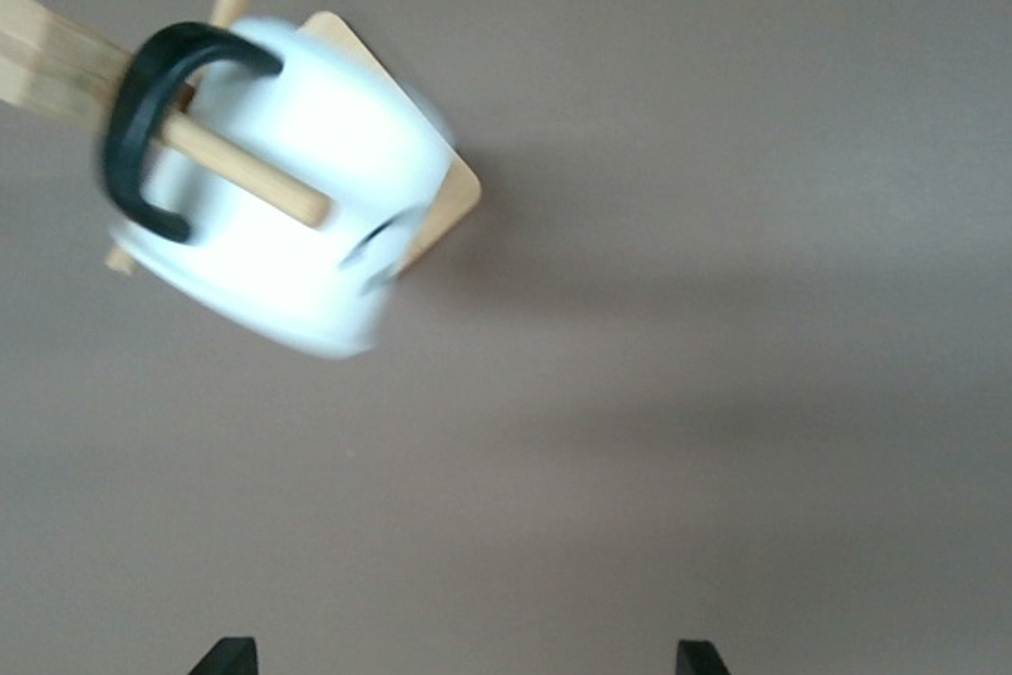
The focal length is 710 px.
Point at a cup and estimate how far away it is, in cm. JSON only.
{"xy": [280, 92], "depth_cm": 20.8}
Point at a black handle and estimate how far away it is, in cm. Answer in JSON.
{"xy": [183, 46], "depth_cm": 18.8}
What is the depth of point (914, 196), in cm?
50.3
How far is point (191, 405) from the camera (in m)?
0.531
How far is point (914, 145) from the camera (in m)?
0.496
